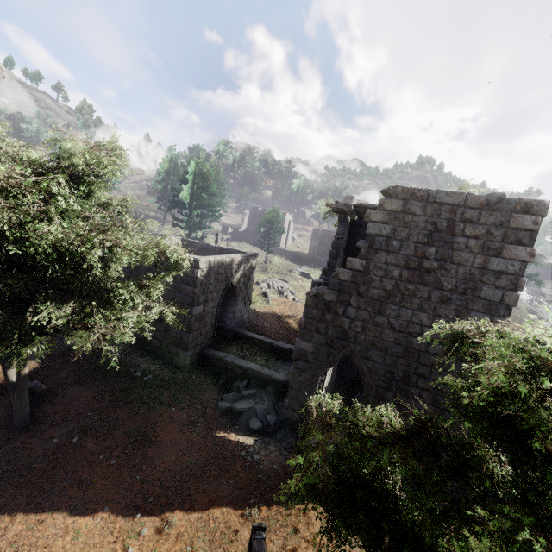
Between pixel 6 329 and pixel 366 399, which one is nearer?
pixel 6 329

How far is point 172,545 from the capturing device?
6414 mm

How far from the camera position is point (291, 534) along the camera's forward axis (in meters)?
6.98

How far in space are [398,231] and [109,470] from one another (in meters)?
10.8

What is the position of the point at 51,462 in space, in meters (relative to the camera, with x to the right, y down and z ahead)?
(-6.00, 4.98, 7.37)

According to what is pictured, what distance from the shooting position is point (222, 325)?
1670 cm

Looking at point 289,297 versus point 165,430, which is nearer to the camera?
point 165,430

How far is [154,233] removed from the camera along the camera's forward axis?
38.5 meters

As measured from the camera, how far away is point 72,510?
6504 mm

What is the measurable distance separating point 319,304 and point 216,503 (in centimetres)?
646

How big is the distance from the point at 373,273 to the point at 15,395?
1126cm

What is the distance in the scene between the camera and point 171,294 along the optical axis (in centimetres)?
1223

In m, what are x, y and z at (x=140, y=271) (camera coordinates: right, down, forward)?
(-6.26, -0.22, 12.72)

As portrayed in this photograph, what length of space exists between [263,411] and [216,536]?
4.45 meters

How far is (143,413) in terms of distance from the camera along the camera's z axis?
9.54 metres

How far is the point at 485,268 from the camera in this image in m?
8.03

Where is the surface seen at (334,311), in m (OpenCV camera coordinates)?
(2.05, 1.26, 9.73)

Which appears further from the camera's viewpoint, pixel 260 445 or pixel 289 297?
pixel 289 297

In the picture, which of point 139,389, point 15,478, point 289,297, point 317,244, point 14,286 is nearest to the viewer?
point 14,286

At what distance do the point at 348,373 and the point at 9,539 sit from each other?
13652 mm

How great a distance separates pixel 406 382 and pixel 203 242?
13735 millimetres

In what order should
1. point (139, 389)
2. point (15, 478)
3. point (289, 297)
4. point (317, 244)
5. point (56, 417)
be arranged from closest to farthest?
1. point (15, 478)
2. point (56, 417)
3. point (139, 389)
4. point (289, 297)
5. point (317, 244)

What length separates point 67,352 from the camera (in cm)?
1150
